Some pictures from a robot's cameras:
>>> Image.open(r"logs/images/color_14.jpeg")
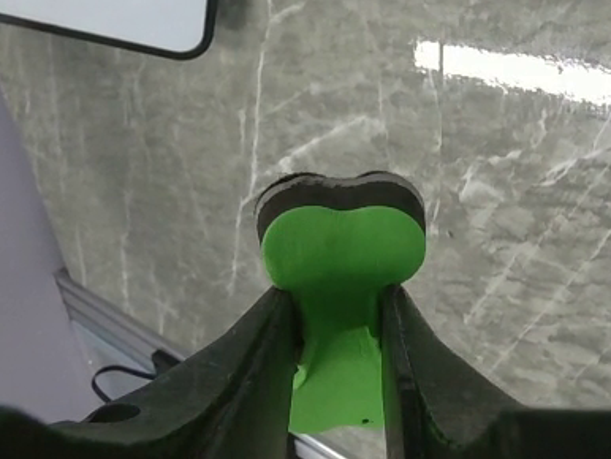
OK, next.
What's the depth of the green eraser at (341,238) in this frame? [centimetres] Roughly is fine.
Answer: 13 centimeters
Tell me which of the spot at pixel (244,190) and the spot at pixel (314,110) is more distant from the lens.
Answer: the spot at pixel (244,190)
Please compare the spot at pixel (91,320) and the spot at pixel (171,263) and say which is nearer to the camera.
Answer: the spot at pixel (171,263)
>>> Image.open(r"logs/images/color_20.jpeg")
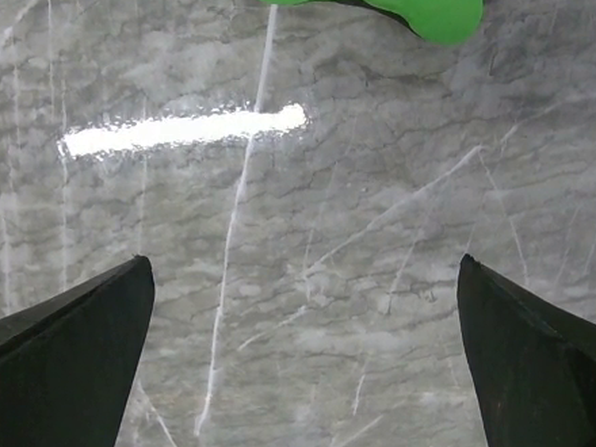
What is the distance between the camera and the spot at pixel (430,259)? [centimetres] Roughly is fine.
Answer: 22 centimeters
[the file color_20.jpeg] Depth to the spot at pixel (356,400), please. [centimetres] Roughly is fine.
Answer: 28 centimeters
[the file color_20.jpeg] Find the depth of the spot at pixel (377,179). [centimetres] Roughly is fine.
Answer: 21 centimeters
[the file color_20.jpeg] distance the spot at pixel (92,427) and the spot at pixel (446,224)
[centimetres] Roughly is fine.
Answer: 15 centimeters
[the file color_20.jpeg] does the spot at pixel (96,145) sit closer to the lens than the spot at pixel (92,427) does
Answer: no
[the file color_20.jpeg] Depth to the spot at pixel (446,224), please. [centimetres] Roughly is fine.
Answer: 21 centimeters
